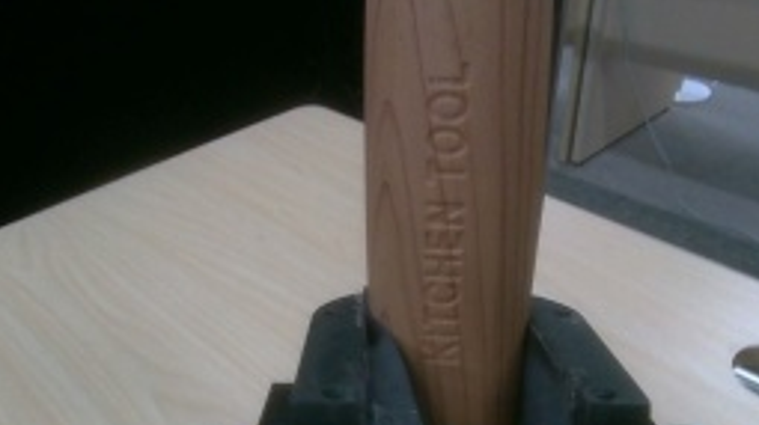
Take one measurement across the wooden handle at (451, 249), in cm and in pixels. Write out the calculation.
Physical size ≈ 2.2 cm
Edge pixels: (367, 249), (534, 249)
Size in the image = 534 - 367 = 167 px
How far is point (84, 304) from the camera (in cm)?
46.0
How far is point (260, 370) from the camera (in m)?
0.401
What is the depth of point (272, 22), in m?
1.196
